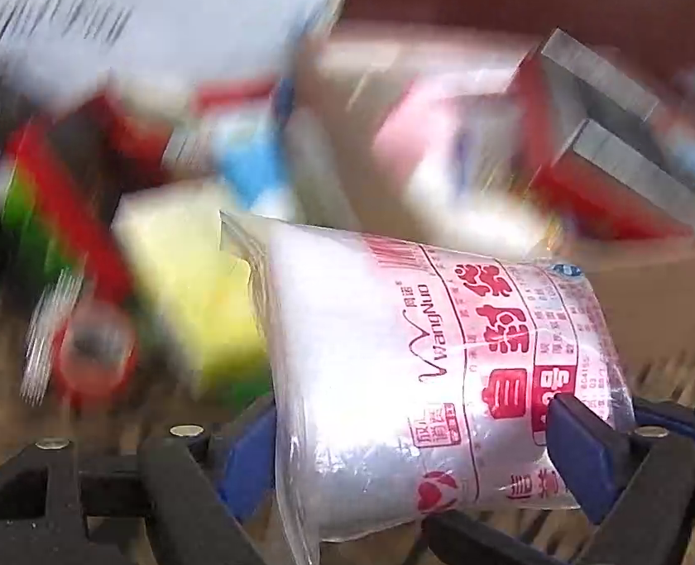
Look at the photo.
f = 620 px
Between the spot at pixel column 232, row 542 and the spot at pixel column 308, row 251, the one closer to the camera is the spot at pixel column 232, row 542.
The z-distance from the camera to the spot at pixel column 251, row 429 is 122 millimeters.
The scene depth at the spot at pixel column 364, row 188 is 325 millimeters.
The Euclidean distance from the spot at pixel column 251, row 429 to the spot at pixel column 119, row 245 measures 222 millimeters.
